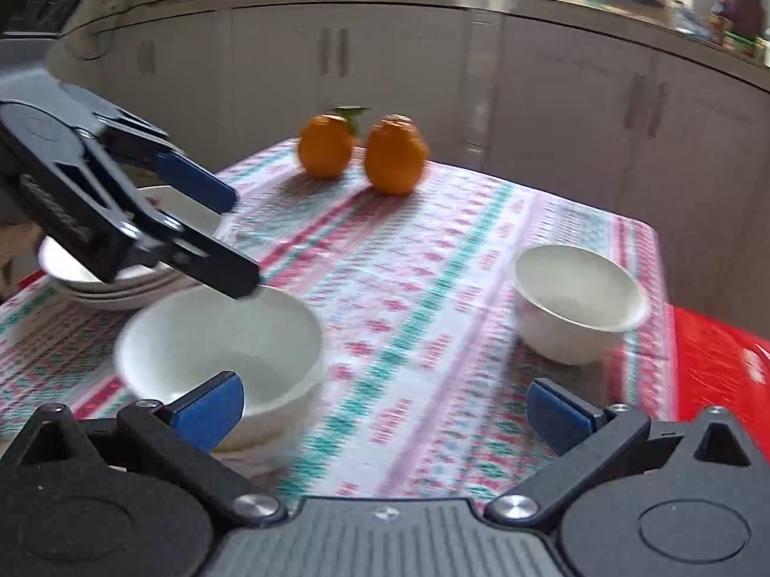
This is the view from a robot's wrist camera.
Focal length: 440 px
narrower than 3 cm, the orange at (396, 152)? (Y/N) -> N
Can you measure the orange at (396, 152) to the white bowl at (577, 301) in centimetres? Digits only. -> 26.4
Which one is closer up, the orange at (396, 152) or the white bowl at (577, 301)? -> white bowl
